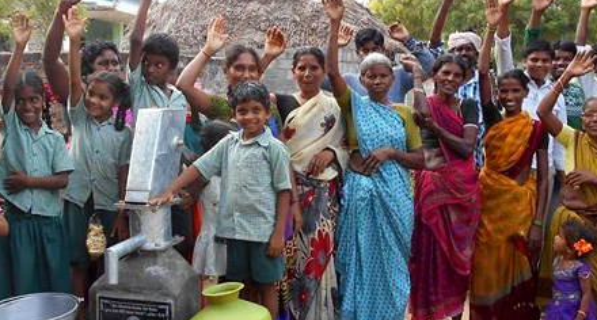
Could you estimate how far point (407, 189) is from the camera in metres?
4.17

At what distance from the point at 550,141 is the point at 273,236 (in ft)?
7.98

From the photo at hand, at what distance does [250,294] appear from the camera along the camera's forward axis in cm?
360

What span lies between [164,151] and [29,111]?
2.74ft

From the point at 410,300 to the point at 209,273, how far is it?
1674 millimetres

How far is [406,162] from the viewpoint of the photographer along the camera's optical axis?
13.5 feet

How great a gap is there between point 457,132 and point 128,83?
80.7 inches

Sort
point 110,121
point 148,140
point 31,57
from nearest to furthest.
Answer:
point 148,140 → point 110,121 → point 31,57

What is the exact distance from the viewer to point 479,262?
14.7 feet

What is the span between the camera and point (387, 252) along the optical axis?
13.4 feet

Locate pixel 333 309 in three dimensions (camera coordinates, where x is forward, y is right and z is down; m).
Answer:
(4.14, 0.20, 0.90)

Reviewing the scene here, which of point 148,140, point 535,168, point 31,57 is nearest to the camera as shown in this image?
point 148,140

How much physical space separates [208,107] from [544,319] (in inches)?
94.4

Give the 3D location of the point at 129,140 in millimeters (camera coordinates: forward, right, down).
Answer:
(3926, -982, -114)

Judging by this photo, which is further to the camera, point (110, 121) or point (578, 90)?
point (578, 90)

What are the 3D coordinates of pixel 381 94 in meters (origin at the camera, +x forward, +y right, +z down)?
(4.10, 0.49, -0.39)

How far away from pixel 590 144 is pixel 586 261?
70 centimetres

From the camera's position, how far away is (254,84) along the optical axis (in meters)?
3.41

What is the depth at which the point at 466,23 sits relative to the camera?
69.1 ft

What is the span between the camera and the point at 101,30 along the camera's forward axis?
91.1 ft

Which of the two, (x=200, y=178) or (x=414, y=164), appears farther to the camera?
(x=414, y=164)

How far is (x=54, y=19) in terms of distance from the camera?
12.2ft

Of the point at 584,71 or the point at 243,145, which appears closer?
the point at 243,145
